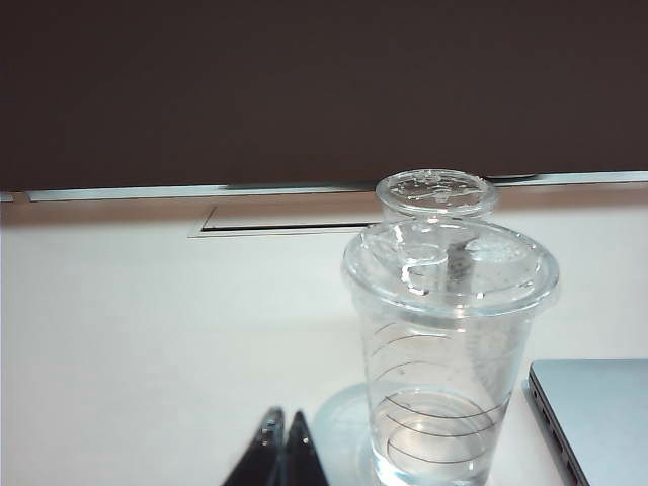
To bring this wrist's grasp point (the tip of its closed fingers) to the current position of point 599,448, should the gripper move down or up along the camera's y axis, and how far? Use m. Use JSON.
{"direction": "down", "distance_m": 0.080}

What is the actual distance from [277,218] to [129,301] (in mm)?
243

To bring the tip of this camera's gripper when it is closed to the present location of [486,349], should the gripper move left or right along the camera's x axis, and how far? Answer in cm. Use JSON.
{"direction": "right", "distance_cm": 7.3}

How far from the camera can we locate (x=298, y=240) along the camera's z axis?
1.896 feet

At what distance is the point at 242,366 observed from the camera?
0.370m

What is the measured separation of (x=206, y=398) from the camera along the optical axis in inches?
13.33

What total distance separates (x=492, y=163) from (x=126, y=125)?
542 mm

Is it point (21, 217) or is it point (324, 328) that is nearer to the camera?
point (324, 328)

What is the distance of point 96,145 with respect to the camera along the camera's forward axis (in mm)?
670

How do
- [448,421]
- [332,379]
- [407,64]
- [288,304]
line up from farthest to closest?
1. [407,64]
2. [288,304]
3. [332,379]
4. [448,421]

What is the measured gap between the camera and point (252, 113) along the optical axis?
653 millimetres

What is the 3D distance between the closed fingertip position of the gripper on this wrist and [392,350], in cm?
11.1

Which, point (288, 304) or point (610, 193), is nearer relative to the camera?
point (288, 304)

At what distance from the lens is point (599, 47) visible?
2.048 feet

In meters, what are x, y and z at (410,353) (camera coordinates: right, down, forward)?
(0.033, 0.046, 0.195)

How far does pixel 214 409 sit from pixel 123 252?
30.4 centimetres

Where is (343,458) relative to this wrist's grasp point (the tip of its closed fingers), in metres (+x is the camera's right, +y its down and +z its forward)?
(0.016, 0.096, 0.195)

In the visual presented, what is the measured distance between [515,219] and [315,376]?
0.394 meters

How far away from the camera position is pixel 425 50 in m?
0.619

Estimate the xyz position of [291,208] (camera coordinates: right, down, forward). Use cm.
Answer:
(-6.1, -5.3, 67.7)

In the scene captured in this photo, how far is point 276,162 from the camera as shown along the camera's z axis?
0.692 meters

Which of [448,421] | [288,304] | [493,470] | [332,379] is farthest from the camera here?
[288,304]

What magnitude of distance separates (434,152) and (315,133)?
182 millimetres

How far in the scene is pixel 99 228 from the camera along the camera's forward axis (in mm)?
627

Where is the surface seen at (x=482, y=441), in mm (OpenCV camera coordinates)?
(74, 98, 230)

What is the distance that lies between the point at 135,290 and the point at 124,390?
152mm
